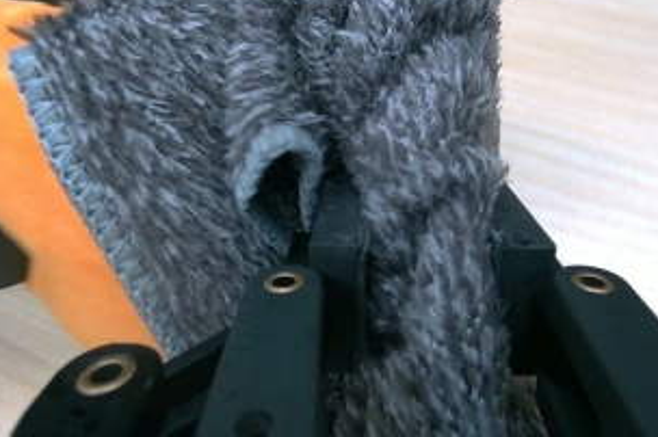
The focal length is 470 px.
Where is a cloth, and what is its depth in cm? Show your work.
Pixel: (379, 113)
Edges: (65, 187), (504, 174)
Span in pixels = sqrt((504 - 65)^2 + (187 - 174)^2) = 439 px
Physical span ≈ 8.3 cm
Distance from the camera = focal length * physical span / span in pixels = 470 * 8.3 / 439 = 8.9 cm
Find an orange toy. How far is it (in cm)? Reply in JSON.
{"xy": [1, 165], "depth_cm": 11.5}
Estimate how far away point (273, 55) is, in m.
0.09
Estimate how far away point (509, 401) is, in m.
0.07
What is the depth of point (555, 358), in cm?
6.8
